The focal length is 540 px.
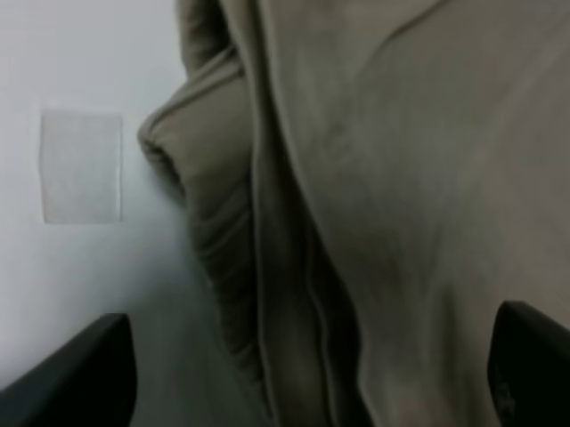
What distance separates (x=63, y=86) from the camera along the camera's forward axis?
128mm

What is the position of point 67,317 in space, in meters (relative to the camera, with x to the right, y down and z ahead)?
(-0.050, 0.024, 0.125)

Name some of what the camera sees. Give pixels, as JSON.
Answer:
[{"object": "jeans", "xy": [356, 196]}]

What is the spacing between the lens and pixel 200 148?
13.0 cm

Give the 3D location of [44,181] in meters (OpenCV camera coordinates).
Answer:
(-0.055, -0.007, 0.124)

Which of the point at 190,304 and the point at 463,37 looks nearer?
the point at 190,304

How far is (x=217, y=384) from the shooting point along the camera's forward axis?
0.14m

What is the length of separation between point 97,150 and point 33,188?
0.055ft

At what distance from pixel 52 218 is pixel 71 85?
32 mm

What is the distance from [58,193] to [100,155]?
13 mm

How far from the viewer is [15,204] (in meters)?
0.12

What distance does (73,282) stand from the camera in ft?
0.41

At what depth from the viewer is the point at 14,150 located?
12.1cm

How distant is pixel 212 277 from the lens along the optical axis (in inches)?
5.27

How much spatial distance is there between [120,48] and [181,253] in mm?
54

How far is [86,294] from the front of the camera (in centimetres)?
12.8
